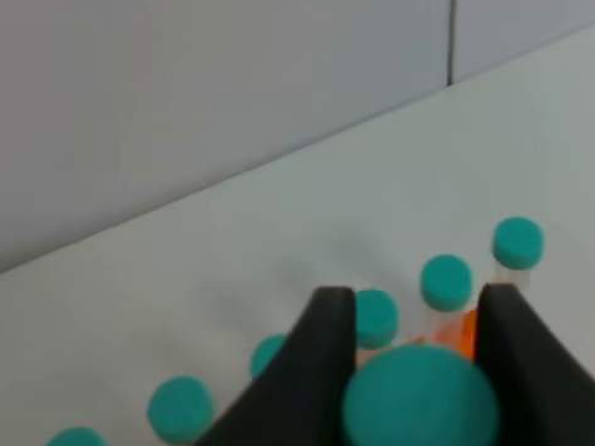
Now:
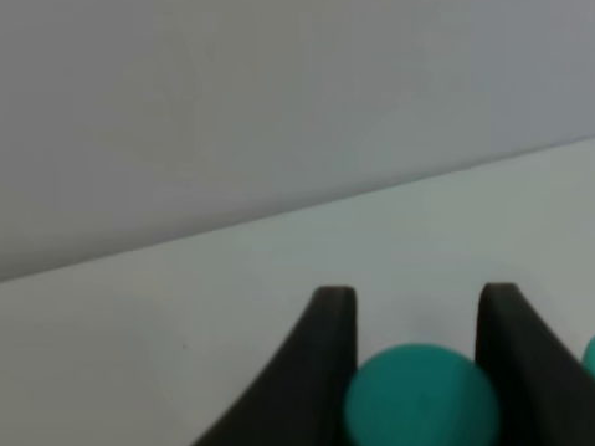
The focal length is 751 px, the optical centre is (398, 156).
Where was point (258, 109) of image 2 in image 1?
[88, 130]
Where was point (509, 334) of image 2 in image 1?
on the gripper
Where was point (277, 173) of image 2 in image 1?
[117, 175]
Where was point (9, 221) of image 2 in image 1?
out of view
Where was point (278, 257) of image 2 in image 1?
[127, 248]
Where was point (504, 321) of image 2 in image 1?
on the gripper
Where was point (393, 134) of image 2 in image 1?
[214, 127]
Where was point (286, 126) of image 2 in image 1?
[116, 138]
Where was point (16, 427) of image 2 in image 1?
out of view
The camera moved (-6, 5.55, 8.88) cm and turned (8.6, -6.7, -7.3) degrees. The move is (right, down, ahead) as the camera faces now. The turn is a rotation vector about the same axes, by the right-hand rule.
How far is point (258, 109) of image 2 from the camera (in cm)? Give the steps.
Match in image 1: (88, 130)
Lens distortion: small
Corrected for the turn = (88, 130) rotated by (-8.6, 6.7, 7.3) degrees = (184, 209)
Disparity in y = 209 - 109 = 100 px
Pixels from centre = 209 - 156 = 53 px
Depth = (focal length · move down - pixels from centre · move ahead) / disparity = (751 · 5.55 - 53 · 8.88) / 100 = (4168.05 - 470.64) / 100 = 3697.41 / 100 = 37.0 cm
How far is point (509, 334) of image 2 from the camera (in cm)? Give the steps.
Match in image 1: it moves with the camera, so can't triangulate
Depth by eye ≈ 10.2 cm
